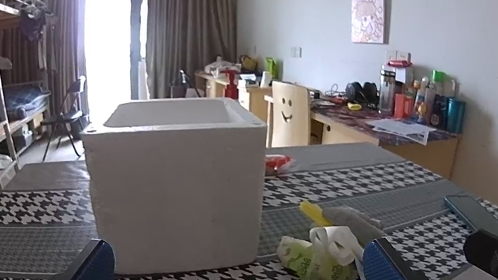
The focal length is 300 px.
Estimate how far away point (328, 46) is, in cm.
200.3
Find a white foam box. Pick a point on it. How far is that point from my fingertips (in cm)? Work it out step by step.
Where the fingertips would meet: pixel (237, 231), depth ≈ 13.1 cm
White foam box: pixel (176, 171), depth ≈ 26.9 cm
Forward = object depth - fingertip depth = 26.9 - 13.1 = 13.8 cm
Right of the fingertips ≈ -5.5 cm
Down from the fingertips ≈ -1.9 cm
Straight-line distance = √(forward² + right² + down²) = √(13.8² + (-5.5)² + (-1.9)²) = 15.0 cm
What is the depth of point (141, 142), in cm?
25.2
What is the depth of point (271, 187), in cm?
53.2
